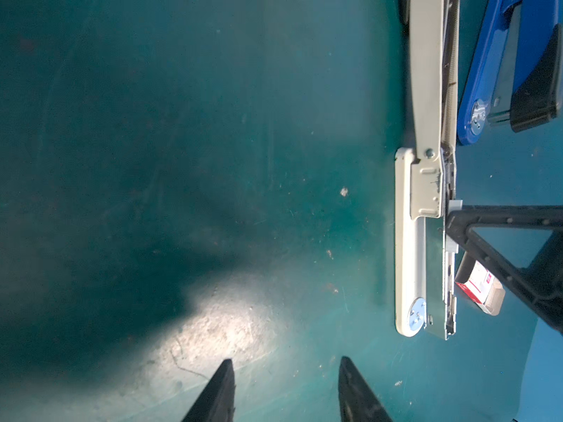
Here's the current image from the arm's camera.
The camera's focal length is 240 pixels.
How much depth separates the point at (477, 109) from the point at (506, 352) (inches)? 6.4 inches.
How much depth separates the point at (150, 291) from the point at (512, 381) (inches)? 12.6 inches.
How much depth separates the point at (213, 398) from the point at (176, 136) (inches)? 1.4 inches.
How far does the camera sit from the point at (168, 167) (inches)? 4.0 inches.
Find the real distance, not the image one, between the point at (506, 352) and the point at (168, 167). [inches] 22.2 inches.
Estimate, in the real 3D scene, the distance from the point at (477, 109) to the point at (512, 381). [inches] 20.5 inches.
